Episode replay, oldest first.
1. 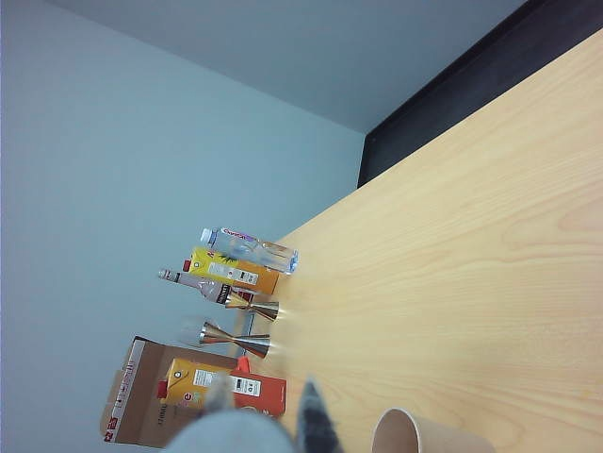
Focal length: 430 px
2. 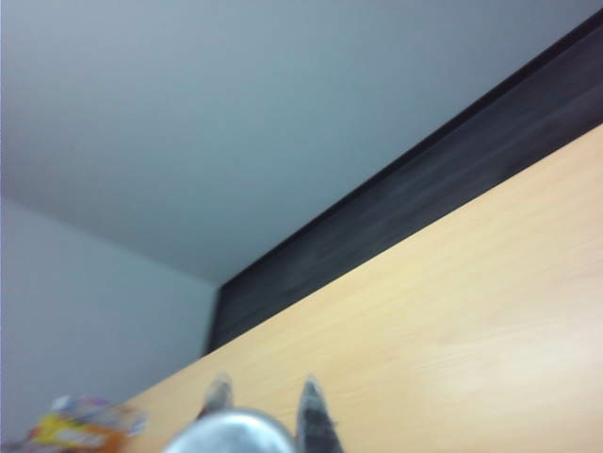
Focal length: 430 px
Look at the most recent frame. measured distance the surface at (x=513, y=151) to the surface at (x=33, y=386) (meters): 2.36
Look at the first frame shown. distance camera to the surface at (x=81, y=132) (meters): 1.98
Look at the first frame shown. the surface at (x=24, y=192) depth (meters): 1.83
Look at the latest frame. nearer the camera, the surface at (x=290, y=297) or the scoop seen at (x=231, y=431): scoop seen at (x=231, y=431)
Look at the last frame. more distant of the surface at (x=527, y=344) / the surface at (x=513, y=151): surface at (x=513, y=151)
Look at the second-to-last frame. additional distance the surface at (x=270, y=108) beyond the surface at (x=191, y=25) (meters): 0.42
